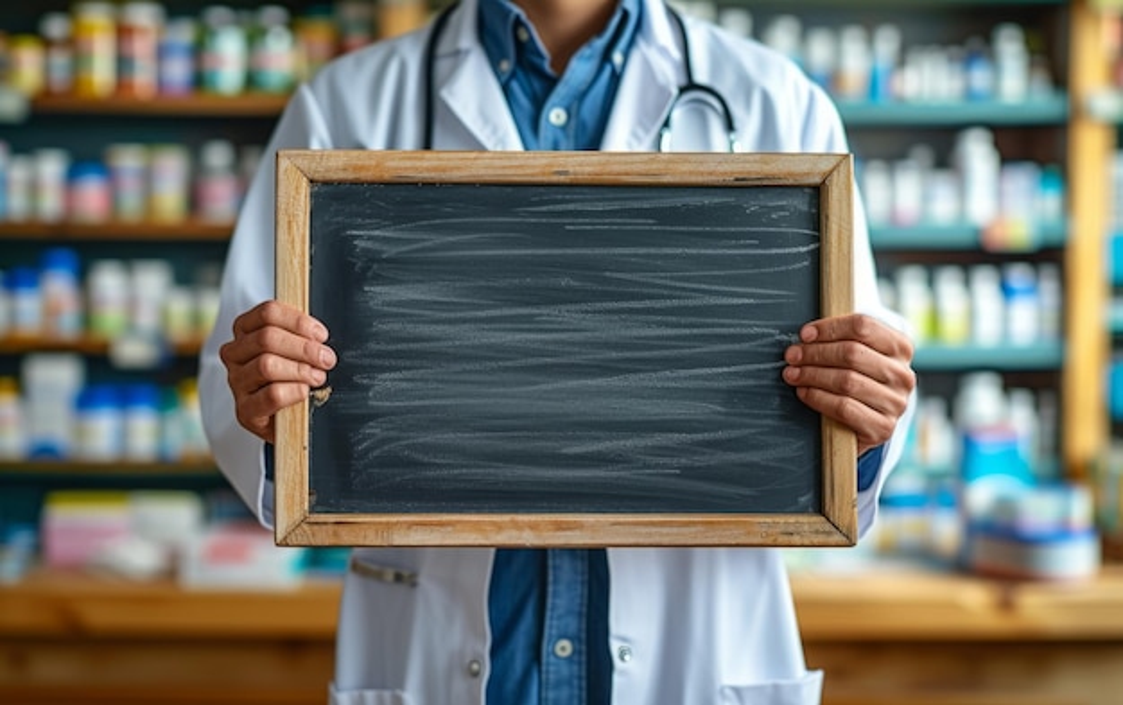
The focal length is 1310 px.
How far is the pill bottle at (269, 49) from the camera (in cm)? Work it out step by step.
Edges: (273, 5), (273, 92)
True size ~ 27.0 cm
Size in pixels = 92 - 5 = 87 px
Depth = focal length * true size / size in pixels = 1310 * 27.0 / 87 = 406.6 cm
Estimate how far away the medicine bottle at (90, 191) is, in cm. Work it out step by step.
Edges: (90, 160), (90, 222)
True size ~ 19.2 cm
Size in pixels = 222 - 160 = 62 px
Depth = focal length * true size / size in pixels = 1310 * 19.2 / 62 = 405.7 cm
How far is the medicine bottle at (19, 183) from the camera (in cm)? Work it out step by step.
Edges: (21, 153), (19, 221)
True size ~ 21.1 cm
Size in pixels = sqrt((21 - 19)**2 + (221 - 153)**2) = 68 px
Depth = focal length * true size / size in pixels = 1310 * 21.1 / 68 = 406.5 cm
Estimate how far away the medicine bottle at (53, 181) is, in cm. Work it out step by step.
Edges: (51, 148), (51, 222)
True size ~ 23.1 cm
Size in pixels = 222 - 148 = 74 px
Depth = focal length * true size / size in pixels = 1310 * 23.1 / 74 = 408.9 cm
